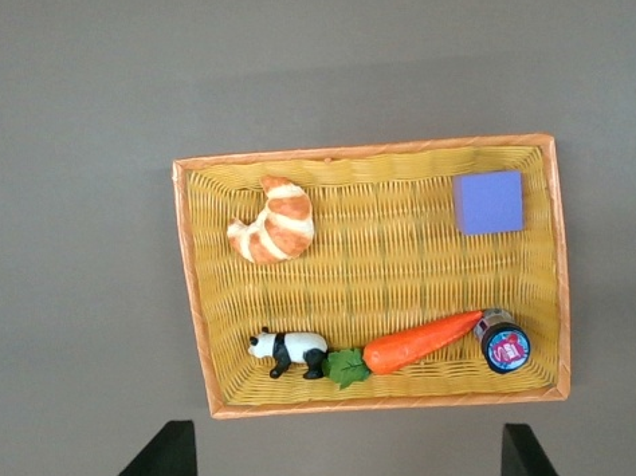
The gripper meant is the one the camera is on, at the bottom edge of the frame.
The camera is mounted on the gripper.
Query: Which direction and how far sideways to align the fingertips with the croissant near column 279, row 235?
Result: 3.9 in to the left
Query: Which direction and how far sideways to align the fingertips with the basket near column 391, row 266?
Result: 0.8 in to the right
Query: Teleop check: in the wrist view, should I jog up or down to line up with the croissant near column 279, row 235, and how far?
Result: 2.0 in up
